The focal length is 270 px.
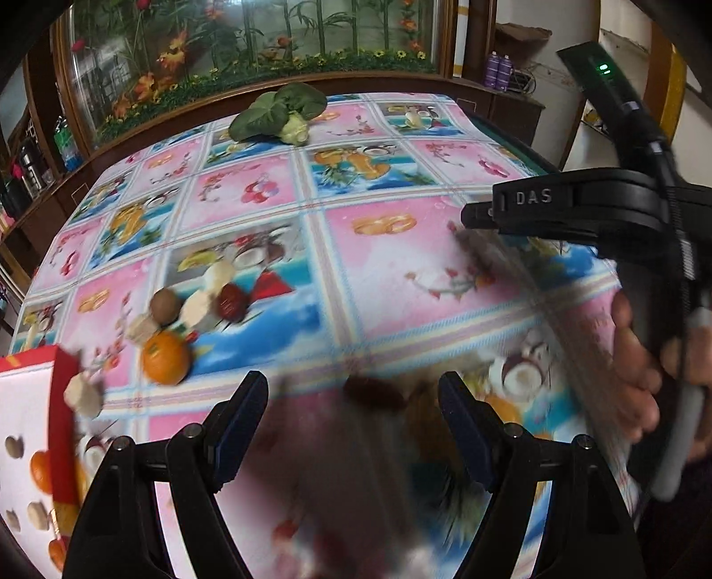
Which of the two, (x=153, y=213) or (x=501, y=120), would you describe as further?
(x=501, y=120)

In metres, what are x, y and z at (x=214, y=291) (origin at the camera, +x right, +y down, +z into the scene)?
(-0.100, -0.007, 0.180)

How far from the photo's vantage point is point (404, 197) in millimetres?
241

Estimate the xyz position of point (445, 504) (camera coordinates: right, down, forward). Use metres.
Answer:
(0.045, 0.099, 0.102)

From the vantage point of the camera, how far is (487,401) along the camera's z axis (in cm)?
13.3

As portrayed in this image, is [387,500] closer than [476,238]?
Yes

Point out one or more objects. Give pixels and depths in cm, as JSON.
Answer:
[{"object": "blurred dark date", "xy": [374, 392], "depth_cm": 14.0}]

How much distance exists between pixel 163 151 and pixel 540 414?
60.4 cm

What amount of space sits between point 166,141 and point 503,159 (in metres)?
0.591

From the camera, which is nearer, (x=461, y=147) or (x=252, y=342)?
(x=252, y=342)

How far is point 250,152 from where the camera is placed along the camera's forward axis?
1.054 ft

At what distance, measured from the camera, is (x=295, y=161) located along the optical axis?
0.955ft

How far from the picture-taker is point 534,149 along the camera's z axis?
3.894ft

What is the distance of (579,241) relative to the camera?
147 mm

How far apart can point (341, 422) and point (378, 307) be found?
74 millimetres

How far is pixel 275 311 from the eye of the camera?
0.557 ft

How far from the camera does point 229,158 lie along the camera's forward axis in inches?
12.37

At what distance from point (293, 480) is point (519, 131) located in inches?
66.54
